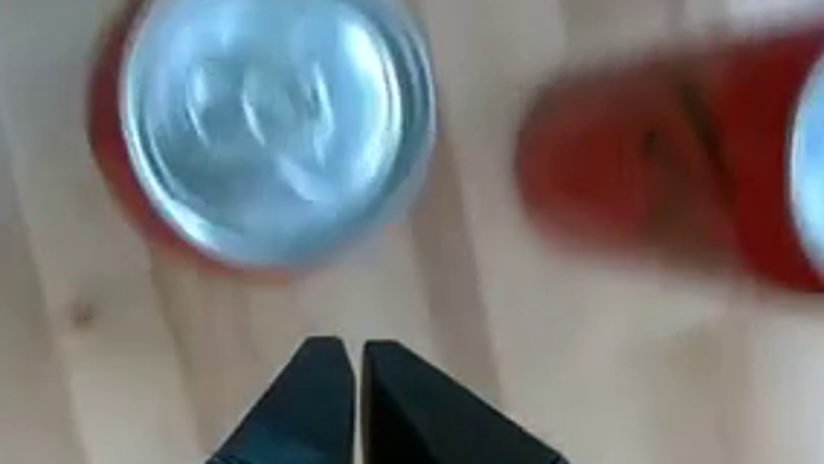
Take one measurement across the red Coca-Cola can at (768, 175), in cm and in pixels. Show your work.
Actual size ~ 5.5 cm
Endpoints: (748, 273), (801, 18)
Size in the image = sqrt((801 - 748)**2 + (273 - 18)**2) = 260 px
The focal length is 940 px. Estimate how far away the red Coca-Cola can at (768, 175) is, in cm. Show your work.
Distance from the camera = focal length * actual size / size in the image = 940 * 5.5 / 260 = 19.9 cm
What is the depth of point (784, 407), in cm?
32.7
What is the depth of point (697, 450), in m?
0.32
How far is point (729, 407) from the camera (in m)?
0.32
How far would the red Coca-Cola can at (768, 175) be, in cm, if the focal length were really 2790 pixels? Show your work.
Distance from the camera = focal length * actual size / size in the image = 2790 * 5.5 / 260 = 59.0 cm
